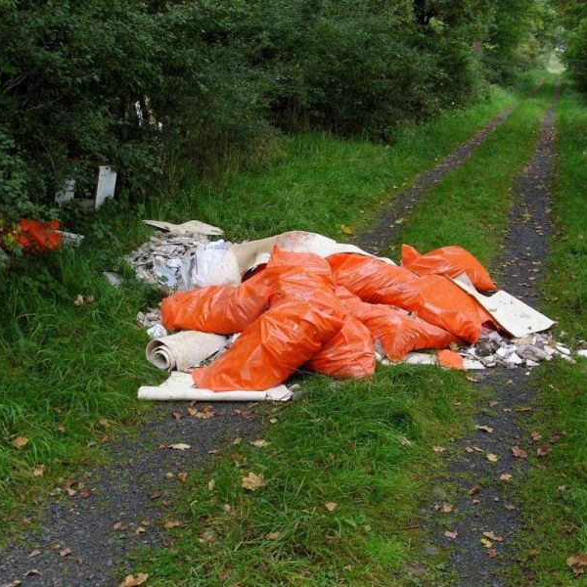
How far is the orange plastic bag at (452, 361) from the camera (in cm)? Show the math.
Edges: (436, 356), (463, 360)
Real size ≈ 20.9 cm
Size in the image = sqrt((463 - 436)^2 + (360 - 356)^2) = 27 px
Focal length ≈ 680 px
Depth = focal length * real size / size in the image = 680 * 20.9 / 27 = 526.4 cm
